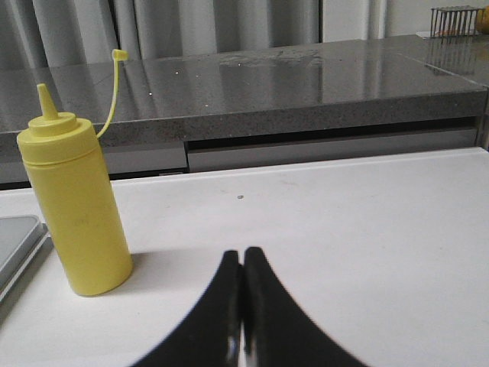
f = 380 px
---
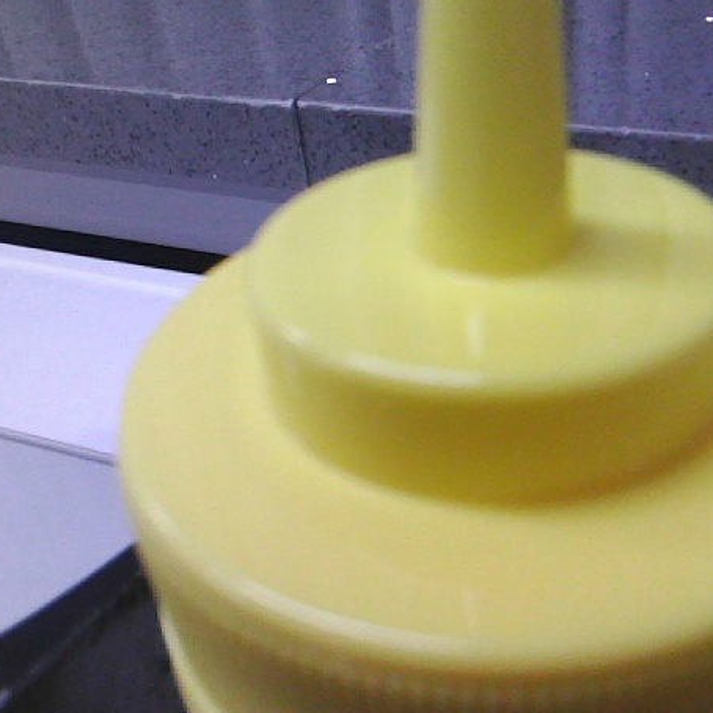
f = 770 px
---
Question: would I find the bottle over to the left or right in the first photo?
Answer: left

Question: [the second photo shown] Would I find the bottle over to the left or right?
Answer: right

